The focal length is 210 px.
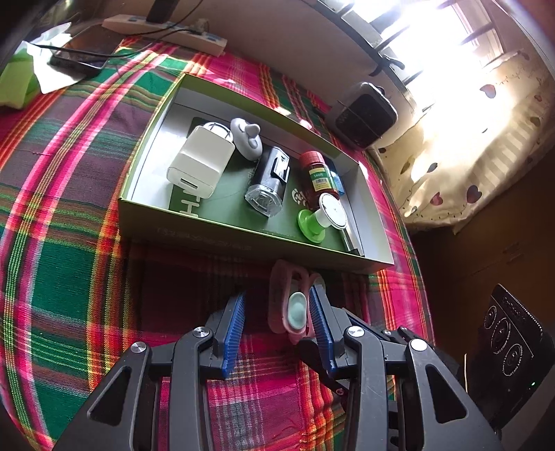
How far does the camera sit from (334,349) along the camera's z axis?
7.1 cm

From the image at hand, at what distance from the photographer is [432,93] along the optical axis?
43.9cm

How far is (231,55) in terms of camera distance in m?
0.31

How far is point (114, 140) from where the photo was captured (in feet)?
0.37

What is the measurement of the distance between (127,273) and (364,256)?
0.766ft

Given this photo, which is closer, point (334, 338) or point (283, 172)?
point (334, 338)

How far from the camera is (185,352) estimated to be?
6.6cm

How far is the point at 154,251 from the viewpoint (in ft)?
0.35

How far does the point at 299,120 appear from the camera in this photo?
30.9 centimetres

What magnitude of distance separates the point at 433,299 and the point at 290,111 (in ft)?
3.29

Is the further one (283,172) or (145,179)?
(283,172)

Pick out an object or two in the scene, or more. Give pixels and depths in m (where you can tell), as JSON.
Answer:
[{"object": "green-footed white disc", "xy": [323, 219], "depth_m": 0.170}, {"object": "red-capped bottle", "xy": [317, 177], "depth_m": 0.195}, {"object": "box", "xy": [243, 243], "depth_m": 0.116}, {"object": "pink holder", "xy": [290, 305], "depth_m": 0.123}, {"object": "white charger", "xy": [201, 163], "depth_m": 0.122}, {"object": "plaid cloth", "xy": [69, 278]}]

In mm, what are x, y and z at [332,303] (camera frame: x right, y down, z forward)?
(48, 58, 175)

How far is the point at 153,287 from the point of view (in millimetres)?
98

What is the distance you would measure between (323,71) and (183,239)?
0.54 metres

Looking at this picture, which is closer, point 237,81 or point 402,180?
point 237,81

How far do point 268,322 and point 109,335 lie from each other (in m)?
0.10

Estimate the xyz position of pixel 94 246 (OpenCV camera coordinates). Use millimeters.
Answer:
(-98, 6, 84)
